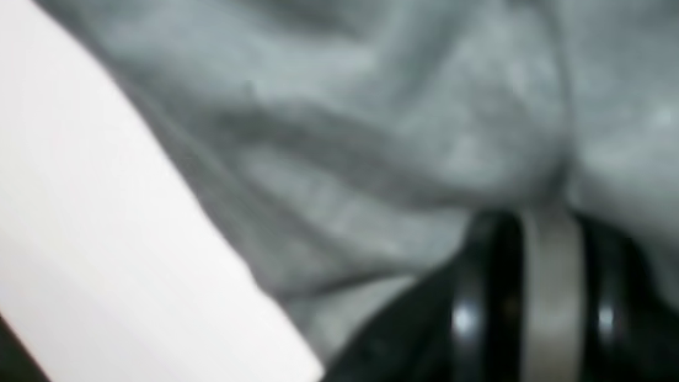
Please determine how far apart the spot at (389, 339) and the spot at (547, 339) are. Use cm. 2.1
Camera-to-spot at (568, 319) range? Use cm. 8.5
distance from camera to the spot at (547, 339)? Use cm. 8.6
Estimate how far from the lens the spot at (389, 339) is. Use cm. 8.6
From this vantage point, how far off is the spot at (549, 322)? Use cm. 8.6
